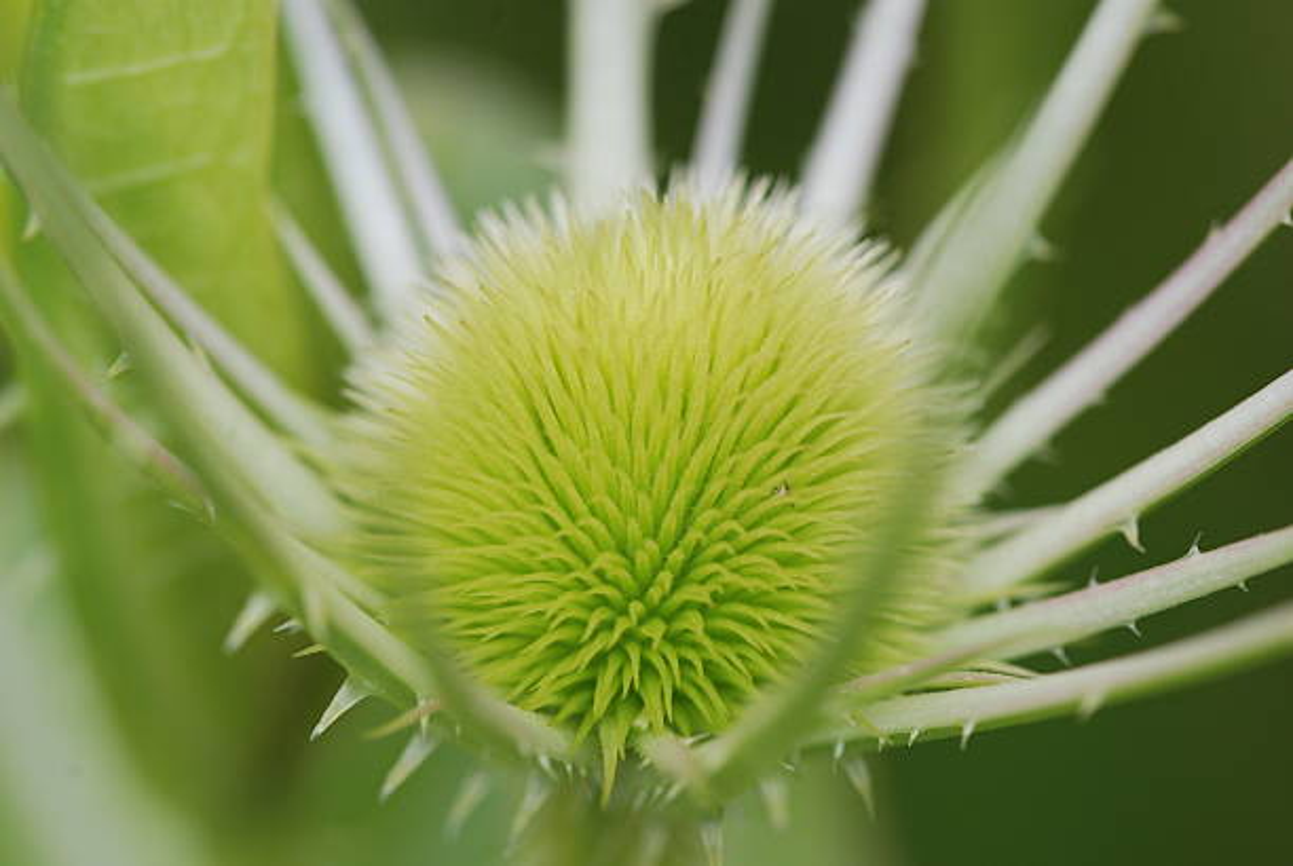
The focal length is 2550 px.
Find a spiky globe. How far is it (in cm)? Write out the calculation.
Pixel: (636, 457)
Opposite edges: (400, 630), (882, 271)
Apparent size = sqrt((882 - 400)**2 + (630 - 271)**2) = 601 px
Actual size ~ 3.5 cm
Depth = focal length * actual size / apparent size = 2550 * 3.5 / 601 = 14.9 cm
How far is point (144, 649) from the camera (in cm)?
17.8
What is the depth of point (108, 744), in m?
0.181
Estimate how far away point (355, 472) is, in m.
0.159
